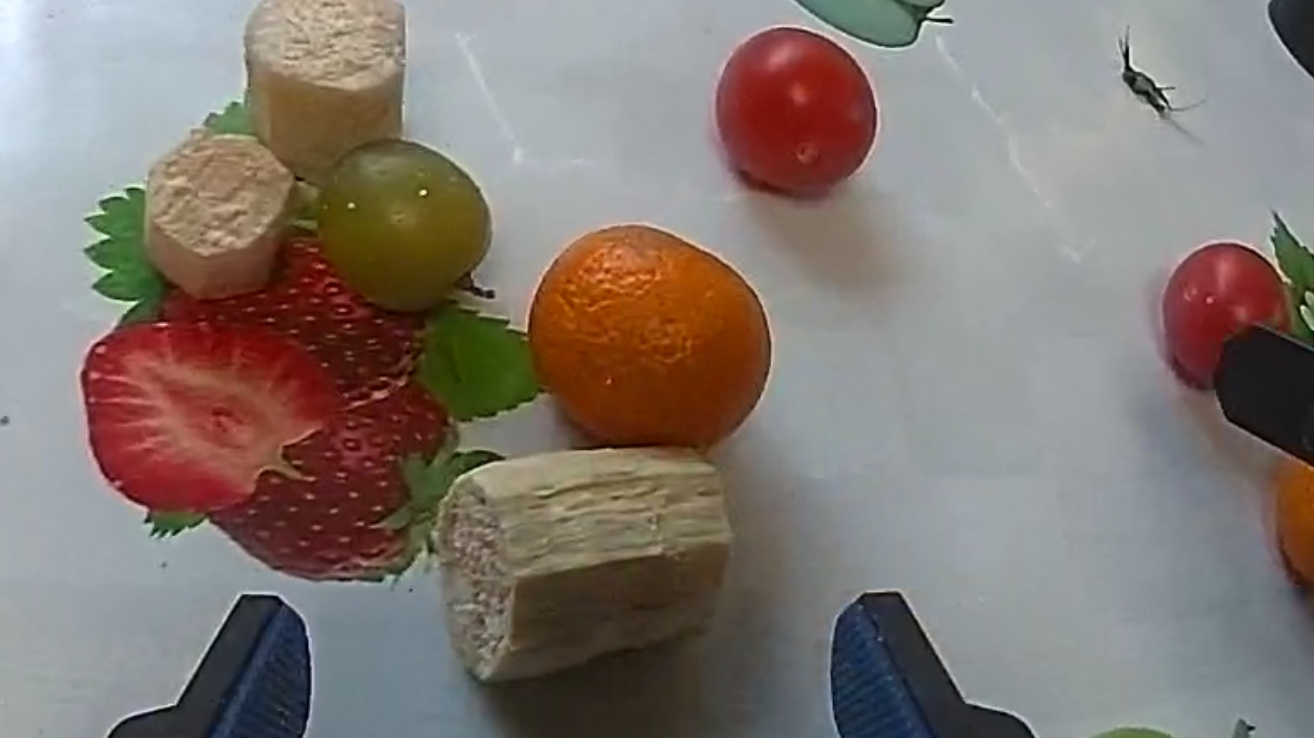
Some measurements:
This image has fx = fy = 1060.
- Moving the green fruit near (396, 211) the greatest distance sideways to touch a side border, which border, left or right, would it touch?
- Right
- To make the green fruit near (396, 211)'s bounding box enclose the orange near (653, 341) as well, do you extend it on the left or right side?
- Right
